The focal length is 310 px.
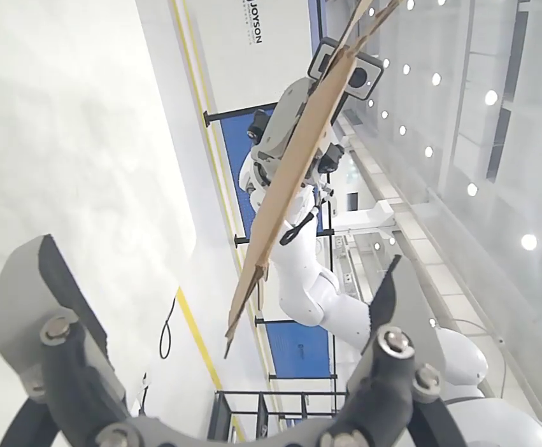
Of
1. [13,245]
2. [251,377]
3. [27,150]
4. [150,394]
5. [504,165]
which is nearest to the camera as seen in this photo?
[13,245]

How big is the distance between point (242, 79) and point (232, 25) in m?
0.431

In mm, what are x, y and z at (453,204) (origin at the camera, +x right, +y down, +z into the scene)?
(3032, -319, 5394)

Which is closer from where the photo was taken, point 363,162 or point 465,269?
point 465,269

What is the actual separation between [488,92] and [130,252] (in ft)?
17.604

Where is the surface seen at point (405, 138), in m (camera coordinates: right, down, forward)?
(2.575, -1.630, 6.233)

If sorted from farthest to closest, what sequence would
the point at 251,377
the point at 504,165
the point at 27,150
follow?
1. the point at 504,165
2. the point at 251,377
3. the point at 27,150

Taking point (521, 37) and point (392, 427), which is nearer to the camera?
point (392, 427)

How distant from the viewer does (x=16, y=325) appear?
0.238 feet

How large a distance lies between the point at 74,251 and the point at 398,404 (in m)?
0.362

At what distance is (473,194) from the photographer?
16.358 feet

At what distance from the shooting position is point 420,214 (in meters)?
6.055

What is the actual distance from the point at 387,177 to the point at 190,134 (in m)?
5.047

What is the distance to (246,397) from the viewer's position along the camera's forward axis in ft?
9.267

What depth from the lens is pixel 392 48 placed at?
5.970 metres

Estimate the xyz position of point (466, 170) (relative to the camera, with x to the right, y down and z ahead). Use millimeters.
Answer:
(3017, -818, 5026)

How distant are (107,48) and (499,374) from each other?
5.606m

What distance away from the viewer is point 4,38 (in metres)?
0.254

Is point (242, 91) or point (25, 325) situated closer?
point (25, 325)

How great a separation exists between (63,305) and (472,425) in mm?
533

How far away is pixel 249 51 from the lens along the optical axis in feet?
8.916

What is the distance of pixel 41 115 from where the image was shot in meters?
0.294

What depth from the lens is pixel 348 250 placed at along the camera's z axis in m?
6.281
